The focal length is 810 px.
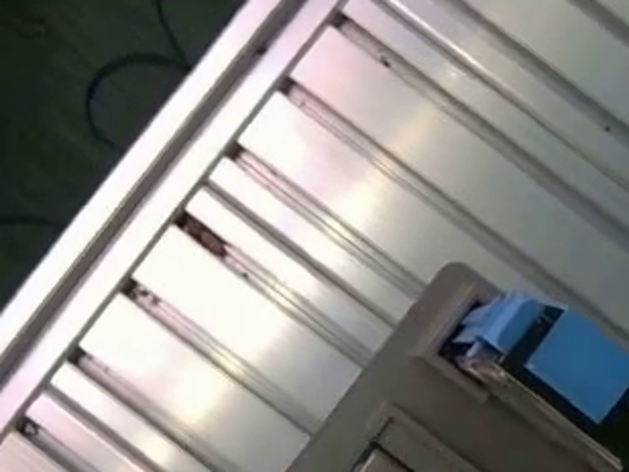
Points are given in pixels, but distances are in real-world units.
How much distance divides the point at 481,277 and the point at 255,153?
4.74 inches

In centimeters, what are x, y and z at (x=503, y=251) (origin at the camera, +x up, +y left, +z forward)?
(-0.7, -9.0, 37.6)

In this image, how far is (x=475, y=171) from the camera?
1.250 feet

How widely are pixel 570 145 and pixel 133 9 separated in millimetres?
1033

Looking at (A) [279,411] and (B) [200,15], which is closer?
(A) [279,411]

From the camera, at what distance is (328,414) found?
370 mm

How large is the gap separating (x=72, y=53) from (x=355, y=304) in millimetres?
1030

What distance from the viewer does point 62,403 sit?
15.05 inches

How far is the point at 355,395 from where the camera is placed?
362 mm

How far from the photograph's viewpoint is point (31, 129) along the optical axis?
127.5 centimetres

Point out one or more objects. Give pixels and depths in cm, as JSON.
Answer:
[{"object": "disk", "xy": [581, 367], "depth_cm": 21.0}]

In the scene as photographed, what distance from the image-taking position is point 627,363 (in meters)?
0.209

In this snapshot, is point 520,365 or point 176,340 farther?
point 176,340

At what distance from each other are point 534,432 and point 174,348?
0.170 m

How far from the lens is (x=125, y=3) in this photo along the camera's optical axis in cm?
129.1

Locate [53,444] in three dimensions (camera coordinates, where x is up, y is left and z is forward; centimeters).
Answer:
(-9.7, 12.0, 38.1)

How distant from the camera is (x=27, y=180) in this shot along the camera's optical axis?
126.7 cm

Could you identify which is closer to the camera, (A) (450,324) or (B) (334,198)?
(A) (450,324)
